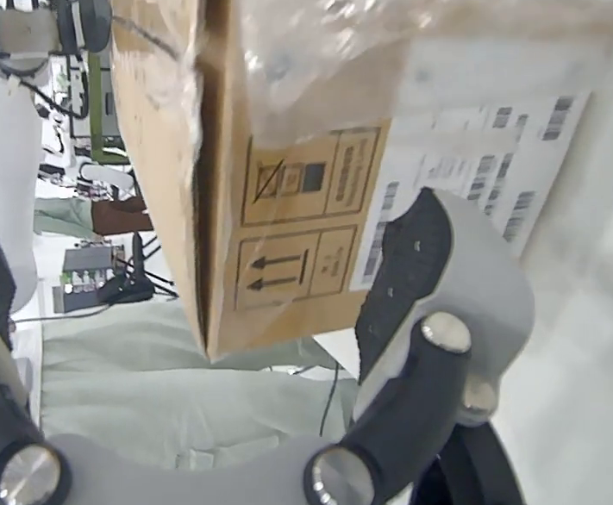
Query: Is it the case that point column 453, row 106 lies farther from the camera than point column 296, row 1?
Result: yes
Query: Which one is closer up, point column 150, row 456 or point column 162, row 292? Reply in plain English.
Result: It looks like point column 150, row 456 is nearer.
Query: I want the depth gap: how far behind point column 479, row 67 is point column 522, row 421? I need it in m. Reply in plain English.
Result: Around 0.115 m deeper.
